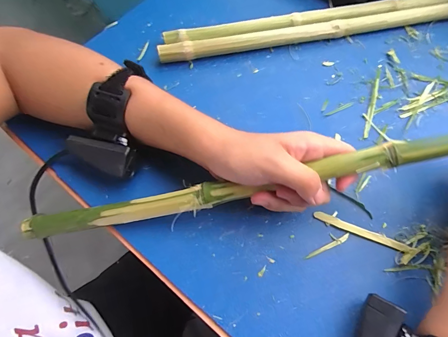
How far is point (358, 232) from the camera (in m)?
0.300
